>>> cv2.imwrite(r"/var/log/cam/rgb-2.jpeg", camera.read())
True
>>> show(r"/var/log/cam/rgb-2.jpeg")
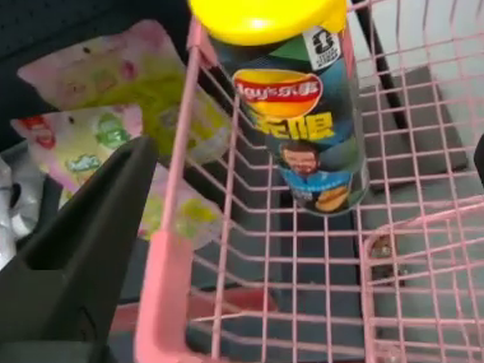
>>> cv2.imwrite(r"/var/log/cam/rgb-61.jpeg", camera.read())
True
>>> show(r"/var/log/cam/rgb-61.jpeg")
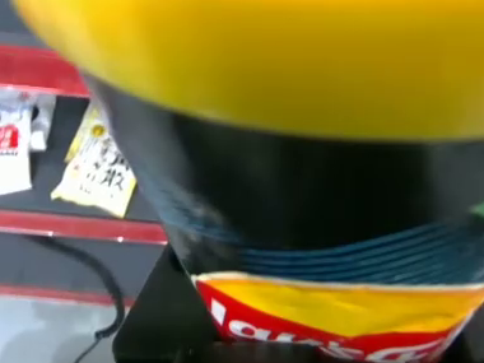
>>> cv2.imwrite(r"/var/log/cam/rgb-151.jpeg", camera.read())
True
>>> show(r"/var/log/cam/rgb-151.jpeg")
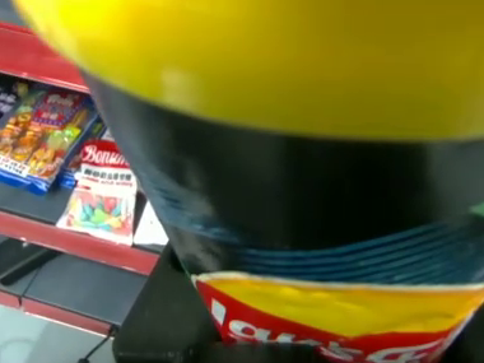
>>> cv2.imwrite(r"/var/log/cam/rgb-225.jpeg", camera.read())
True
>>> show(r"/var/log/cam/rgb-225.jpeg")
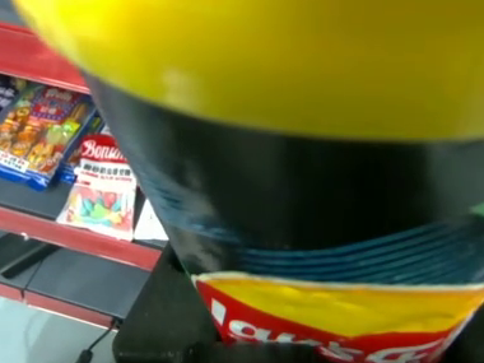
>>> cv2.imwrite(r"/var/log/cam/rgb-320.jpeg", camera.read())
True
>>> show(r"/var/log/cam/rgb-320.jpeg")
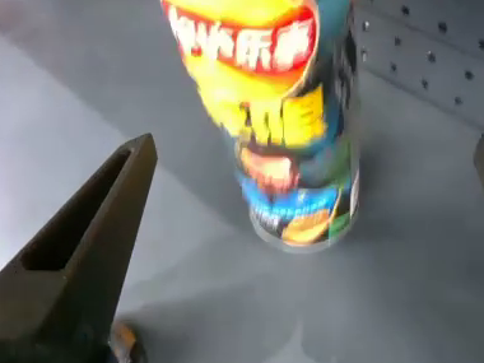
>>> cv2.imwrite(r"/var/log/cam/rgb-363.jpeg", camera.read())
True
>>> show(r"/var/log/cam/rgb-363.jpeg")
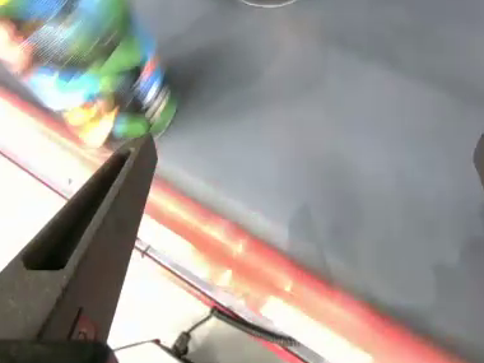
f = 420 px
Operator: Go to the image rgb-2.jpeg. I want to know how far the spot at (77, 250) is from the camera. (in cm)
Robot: 8.6 centimetres
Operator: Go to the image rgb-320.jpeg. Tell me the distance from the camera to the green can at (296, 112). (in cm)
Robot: 13.1 centimetres
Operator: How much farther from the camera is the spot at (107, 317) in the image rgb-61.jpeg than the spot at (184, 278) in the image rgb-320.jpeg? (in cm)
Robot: 87.6 centimetres
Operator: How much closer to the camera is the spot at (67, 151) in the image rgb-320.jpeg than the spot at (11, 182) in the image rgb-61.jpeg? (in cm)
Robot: 44.2 centimetres
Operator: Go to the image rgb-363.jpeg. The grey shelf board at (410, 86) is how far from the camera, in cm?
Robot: 25.5 centimetres
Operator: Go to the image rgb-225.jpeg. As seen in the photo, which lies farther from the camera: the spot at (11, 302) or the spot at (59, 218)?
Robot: the spot at (11, 302)
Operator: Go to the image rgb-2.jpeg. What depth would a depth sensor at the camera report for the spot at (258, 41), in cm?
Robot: 17.2 centimetres
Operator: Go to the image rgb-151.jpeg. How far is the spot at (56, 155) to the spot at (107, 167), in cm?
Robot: 10.0 centimetres
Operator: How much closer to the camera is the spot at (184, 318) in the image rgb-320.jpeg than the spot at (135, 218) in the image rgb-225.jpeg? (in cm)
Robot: 45.6 centimetres
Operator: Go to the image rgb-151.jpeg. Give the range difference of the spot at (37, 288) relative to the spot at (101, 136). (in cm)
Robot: 29.1 centimetres
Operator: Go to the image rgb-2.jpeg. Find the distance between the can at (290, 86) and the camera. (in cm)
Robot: 20.2 centimetres
